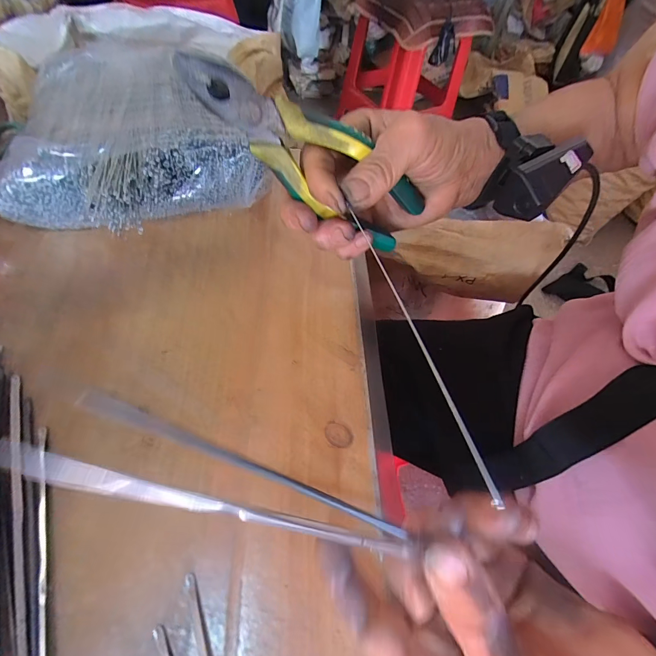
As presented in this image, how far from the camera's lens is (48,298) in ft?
0.906

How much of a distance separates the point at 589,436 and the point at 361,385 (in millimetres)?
169

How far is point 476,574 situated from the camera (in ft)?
0.425

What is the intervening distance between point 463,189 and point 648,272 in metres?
0.140

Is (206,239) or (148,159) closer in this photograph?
(148,159)

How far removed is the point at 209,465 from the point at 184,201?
9.15 inches

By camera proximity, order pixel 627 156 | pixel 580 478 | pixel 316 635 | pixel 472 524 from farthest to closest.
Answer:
pixel 627 156, pixel 580 478, pixel 316 635, pixel 472 524

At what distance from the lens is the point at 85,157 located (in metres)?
0.263

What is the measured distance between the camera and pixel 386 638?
154mm

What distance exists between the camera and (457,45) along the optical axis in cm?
150.0

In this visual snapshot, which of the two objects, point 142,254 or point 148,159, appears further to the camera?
point 142,254

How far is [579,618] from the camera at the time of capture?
0.145 m

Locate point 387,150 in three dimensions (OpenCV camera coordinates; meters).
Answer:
(0.033, -0.099, 0.189)

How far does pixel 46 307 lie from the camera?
0.271 metres

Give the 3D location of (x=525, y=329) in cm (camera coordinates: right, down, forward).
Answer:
(22.3, 0.1, 38.3)

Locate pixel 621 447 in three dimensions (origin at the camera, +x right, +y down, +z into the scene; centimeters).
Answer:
(20.1, 8.2, 23.2)

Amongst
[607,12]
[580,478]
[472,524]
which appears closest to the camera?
[472,524]

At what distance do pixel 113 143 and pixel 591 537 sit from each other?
48.3 cm

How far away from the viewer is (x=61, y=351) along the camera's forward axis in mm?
252

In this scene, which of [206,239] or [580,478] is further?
[206,239]

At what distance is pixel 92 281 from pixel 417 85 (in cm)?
183.7

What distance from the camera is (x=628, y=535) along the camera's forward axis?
0.757 feet

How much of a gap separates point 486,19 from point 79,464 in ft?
5.887
